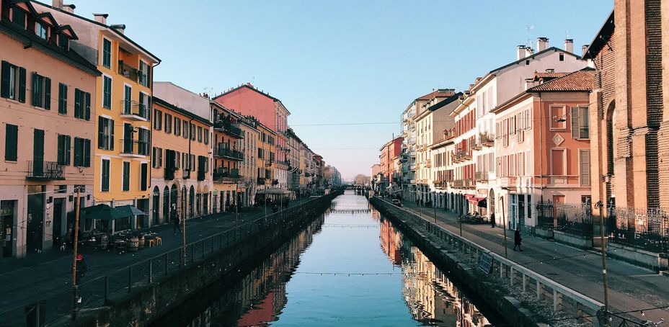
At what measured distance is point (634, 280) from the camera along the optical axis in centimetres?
1881

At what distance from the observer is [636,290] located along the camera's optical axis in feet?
55.8

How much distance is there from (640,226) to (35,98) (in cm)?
2898

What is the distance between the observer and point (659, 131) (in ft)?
77.9

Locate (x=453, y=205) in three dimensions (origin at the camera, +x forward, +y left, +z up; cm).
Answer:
(6638, -1572, -559)

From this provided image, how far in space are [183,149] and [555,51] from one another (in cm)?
3574

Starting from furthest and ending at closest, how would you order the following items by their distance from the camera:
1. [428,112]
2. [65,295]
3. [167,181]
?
[428,112], [167,181], [65,295]

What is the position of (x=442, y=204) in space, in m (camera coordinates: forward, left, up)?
(72.81, -15.67, -6.03)

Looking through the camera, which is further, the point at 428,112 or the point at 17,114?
the point at 428,112

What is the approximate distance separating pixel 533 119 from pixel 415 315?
68.5 ft

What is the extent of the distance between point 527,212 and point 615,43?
14.8 meters

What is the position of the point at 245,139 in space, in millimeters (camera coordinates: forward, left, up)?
(70938, 12613, 3421)

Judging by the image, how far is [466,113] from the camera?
58500 mm

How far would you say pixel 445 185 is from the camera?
229ft

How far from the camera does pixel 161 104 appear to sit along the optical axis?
41188 millimetres

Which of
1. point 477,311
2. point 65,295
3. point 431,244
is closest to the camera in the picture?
point 65,295

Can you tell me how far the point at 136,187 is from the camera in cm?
3709

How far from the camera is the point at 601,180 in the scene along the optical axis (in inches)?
1185

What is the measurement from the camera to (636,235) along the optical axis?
22828 mm

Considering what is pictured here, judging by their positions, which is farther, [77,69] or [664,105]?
[77,69]

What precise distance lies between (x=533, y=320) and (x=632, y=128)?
16.3 meters

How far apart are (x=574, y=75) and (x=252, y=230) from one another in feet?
86.2

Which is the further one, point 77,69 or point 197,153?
point 197,153
